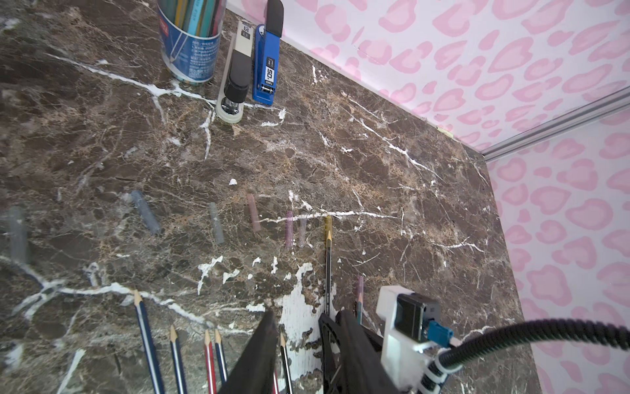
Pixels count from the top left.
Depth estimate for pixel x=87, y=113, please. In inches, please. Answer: 9.5 inches.
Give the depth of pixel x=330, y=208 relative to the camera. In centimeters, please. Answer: 35.9 centimeters.
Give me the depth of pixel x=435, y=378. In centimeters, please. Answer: 18.0 centimeters.
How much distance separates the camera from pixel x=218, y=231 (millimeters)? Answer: 264 millimeters.
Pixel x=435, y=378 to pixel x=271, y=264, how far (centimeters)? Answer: 19.4 centimeters.
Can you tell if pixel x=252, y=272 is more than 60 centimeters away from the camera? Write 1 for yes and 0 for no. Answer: 0
